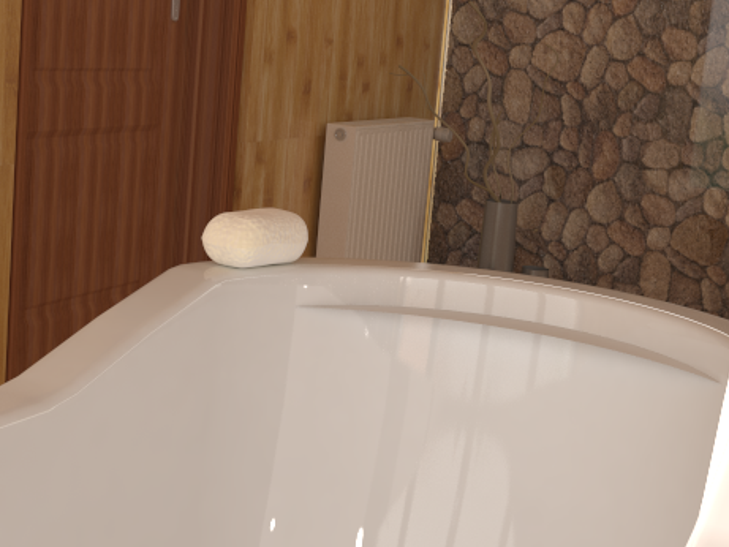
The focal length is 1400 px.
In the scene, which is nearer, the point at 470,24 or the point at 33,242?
the point at 33,242

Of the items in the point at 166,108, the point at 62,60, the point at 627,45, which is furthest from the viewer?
the point at 627,45

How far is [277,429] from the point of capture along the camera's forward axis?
1.97 m

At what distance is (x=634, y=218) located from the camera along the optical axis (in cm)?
508

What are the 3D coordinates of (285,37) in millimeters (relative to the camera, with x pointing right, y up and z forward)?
(-230, 693, 4127)

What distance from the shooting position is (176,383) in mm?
1792

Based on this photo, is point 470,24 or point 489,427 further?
point 470,24

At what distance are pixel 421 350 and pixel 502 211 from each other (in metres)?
2.86

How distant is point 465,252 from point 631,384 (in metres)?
3.47

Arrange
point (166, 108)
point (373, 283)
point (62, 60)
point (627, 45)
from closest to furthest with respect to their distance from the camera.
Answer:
point (373, 283), point (62, 60), point (166, 108), point (627, 45)

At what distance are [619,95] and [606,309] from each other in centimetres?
323

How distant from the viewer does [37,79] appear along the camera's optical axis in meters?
3.36

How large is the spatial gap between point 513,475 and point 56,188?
1.84 m

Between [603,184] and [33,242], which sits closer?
[33,242]

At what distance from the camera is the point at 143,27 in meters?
3.73

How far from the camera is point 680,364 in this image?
71.6 inches

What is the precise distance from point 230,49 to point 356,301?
204cm

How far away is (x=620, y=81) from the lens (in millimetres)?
5033

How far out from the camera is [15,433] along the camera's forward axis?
151cm

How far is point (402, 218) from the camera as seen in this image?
15.9 feet

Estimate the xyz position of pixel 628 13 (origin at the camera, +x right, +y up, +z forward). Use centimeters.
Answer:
(95, 93, 499)

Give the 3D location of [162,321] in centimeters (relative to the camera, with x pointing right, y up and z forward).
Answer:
(-25, -6, 175)

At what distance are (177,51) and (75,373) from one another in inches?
93.7
